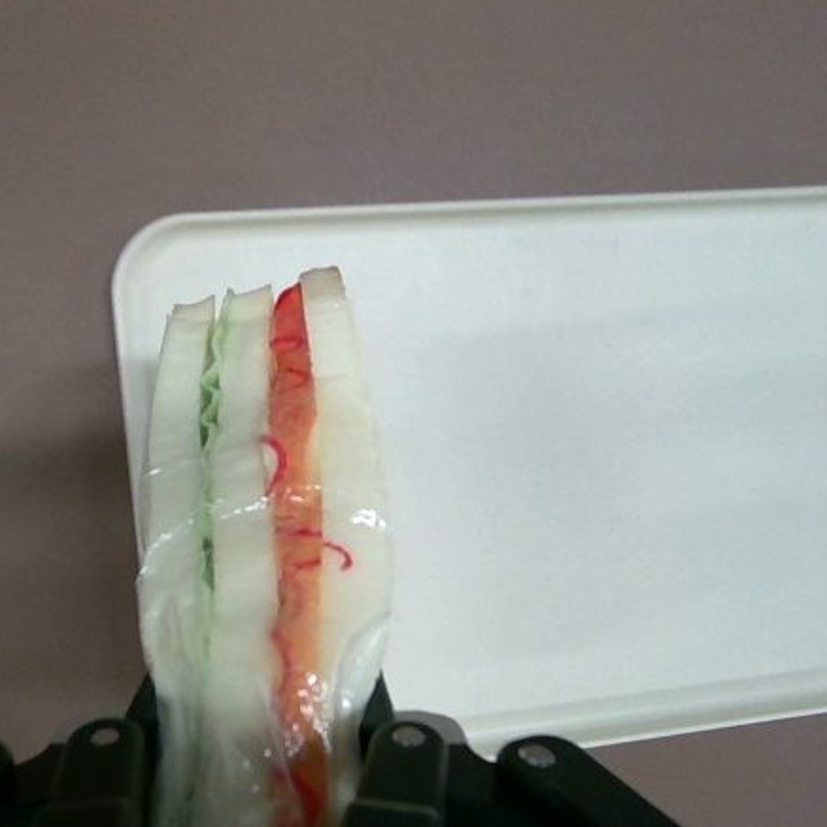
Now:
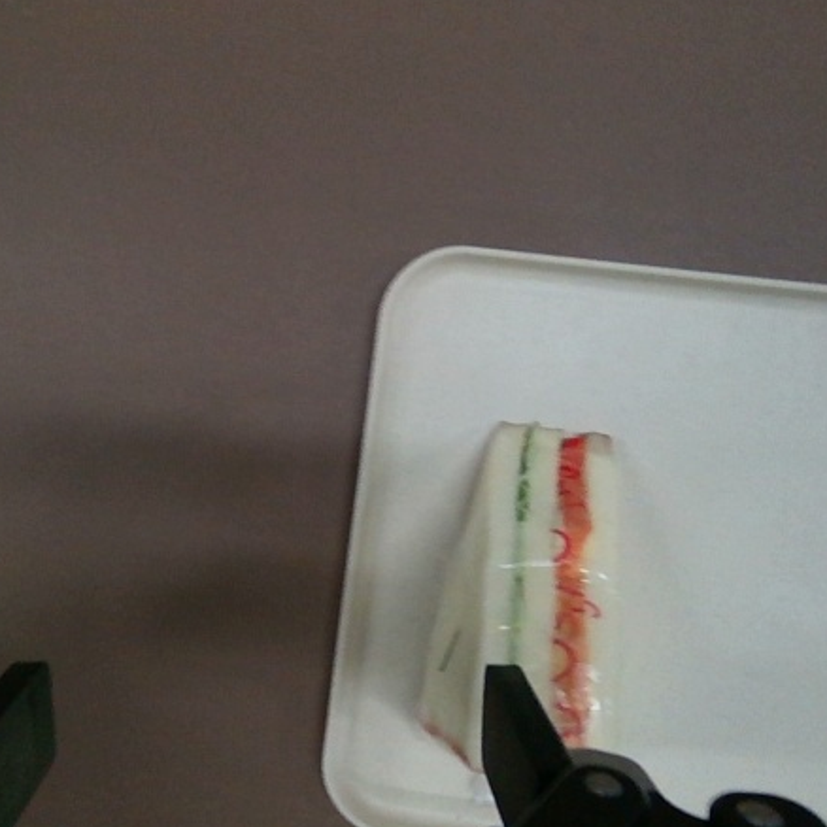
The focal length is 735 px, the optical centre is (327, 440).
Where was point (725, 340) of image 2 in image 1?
[442, 264]
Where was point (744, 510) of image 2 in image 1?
[489, 414]
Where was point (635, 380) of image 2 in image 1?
[371, 315]
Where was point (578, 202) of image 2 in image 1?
[284, 154]
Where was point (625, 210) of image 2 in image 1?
[329, 156]
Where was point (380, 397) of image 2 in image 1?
[133, 378]
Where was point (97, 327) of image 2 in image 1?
out of view
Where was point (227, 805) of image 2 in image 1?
hidden
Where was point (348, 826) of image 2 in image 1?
hidden
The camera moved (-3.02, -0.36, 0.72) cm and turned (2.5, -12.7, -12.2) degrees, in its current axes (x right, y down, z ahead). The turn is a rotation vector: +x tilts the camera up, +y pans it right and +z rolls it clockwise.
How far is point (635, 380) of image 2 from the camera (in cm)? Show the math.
In image 1: (371, 315)
Lens distortion: small
Without the rotation = (371, 315) rotated by (-2.5, 12.7, 12.2) degrees = (561, 373)
Disparity in x = 561 - 635 = -74 px
Pixels from centre = 561 - 327 = 234 px
Depth = (focal length * move right - pixels from centre * move ahead) / disparity = (735 * (-3.02) - 234 * 0.72) / (-74) = (-2219.7 - 168.48) / (-74) = -2388.18 / (-74) = 32.3 cm
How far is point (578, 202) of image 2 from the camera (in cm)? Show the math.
In image 1: (284, 154)
Lens distortion: small
Without the rotation = (284, 154) rotated by (-2.5, 12.7, 12.2) degrees = (505, 200)
Disparity in x = 505 - 578 = -73 px
Pixels from centre = 505 - 327 = 178 px
Depth = (focal length * move right - pixels from centre * move ahead) / disparity = (735 * (-3.02) - 178 * 0.72) / (-73) = (-2219.7 - 128.16) / (-73) = -2347.86 / (-73) = 32.2 cm
